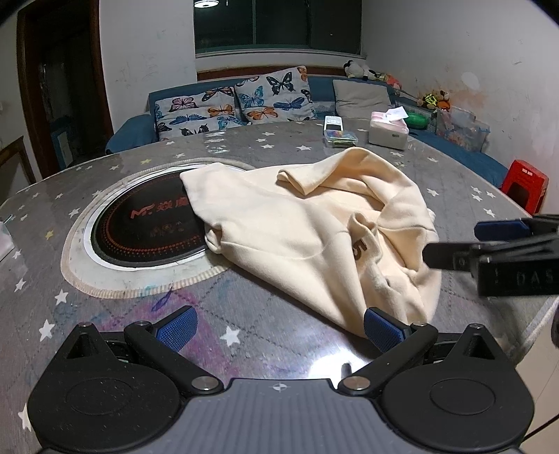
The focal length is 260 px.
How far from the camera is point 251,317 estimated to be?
19.5 centimetres

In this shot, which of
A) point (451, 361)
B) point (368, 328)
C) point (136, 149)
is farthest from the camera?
point (136, 149)

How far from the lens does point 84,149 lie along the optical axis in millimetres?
2608

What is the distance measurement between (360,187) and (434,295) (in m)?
0.18

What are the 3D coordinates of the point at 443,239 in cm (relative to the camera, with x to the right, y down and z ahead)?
(19.2, -0.7, 26.5)

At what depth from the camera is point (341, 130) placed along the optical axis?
54.1 cm

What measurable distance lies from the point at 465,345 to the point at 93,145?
389.3 centimetres

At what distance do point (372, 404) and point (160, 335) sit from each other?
88 millimetres

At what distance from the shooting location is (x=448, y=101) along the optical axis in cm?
172.4

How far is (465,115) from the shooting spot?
1443 mm

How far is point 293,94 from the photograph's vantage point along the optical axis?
5.974 feet

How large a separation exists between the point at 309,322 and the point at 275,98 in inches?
78.82

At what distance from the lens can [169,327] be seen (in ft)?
0.35

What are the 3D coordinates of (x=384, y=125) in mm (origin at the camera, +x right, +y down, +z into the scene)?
(218, -253, 478)

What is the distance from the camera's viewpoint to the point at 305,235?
0.764ft

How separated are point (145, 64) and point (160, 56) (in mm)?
131

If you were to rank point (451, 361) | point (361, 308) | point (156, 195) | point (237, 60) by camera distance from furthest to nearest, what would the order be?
point (237, 60), point (156, 195), point (361, 308), point (451, 361)

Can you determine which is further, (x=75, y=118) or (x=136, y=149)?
(x=75, y=118)

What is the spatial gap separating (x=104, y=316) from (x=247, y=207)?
0.602ft

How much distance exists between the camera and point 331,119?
0.62m

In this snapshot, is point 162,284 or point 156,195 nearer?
point 162,284

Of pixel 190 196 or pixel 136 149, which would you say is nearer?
pixel 190 196

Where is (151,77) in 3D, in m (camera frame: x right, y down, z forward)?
(-1.031, -1.332, 1.547)
